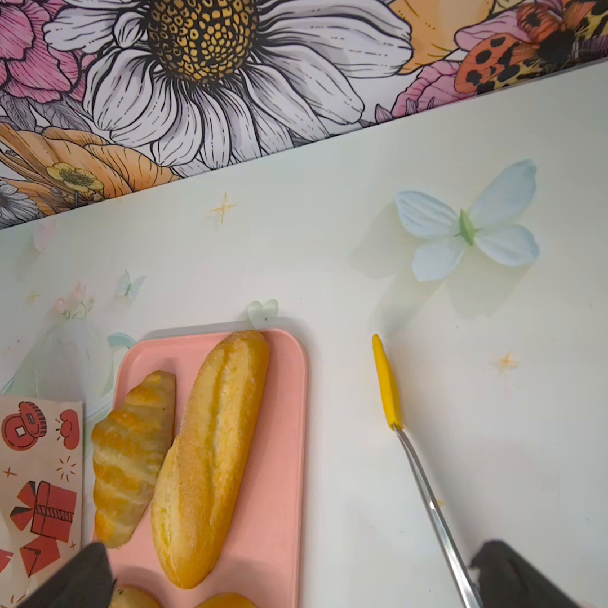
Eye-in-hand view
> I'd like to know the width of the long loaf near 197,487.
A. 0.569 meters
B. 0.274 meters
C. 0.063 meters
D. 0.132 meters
C
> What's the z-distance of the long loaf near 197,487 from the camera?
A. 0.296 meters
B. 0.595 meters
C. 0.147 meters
A
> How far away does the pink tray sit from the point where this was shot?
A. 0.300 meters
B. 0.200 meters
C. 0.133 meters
A
